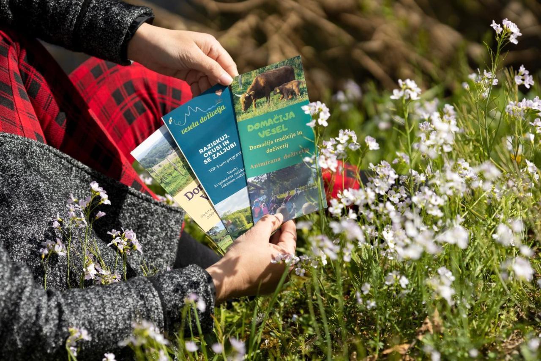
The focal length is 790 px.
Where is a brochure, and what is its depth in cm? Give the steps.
Position in the image: (276, 141)
Endpoints: (266, 66), (288, 219)
Apparent span = √((288 − 266)² + (219 − 66)²) = 155 px
Physical span ≈ 21.0 cm
Depth = focal length × physical span ÷ apparent span = 790 × 21.0 ÷ 155 = 107.0 cm
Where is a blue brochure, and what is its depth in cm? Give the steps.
Position in the image: (214, 153)
Endpoints: (196, 97), (241, 233)
Apparent span = √((241 − 196)² + (233 − 97)²) = 143 px
Physical span ≈ 19.8 cm
Depth = focal length × physical span ÷ apparent span = 790 × 19.8 ÷ 143 = 109.4 cm
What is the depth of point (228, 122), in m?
1.092
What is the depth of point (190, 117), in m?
1.086
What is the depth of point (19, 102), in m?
1.061
